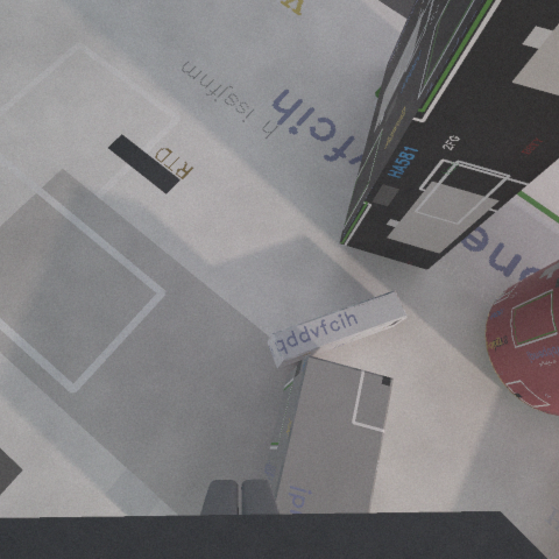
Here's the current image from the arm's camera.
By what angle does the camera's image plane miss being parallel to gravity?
Approximately 71 degrees.
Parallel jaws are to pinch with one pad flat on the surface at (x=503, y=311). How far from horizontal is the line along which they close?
Approximately 0 degrees.
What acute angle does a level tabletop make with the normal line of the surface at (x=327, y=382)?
Approximately 90 degrees.
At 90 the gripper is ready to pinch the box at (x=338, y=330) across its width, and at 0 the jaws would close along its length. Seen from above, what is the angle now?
Approximately 19 degrees.
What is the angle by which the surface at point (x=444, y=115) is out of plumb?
Approximately 0 degrees.
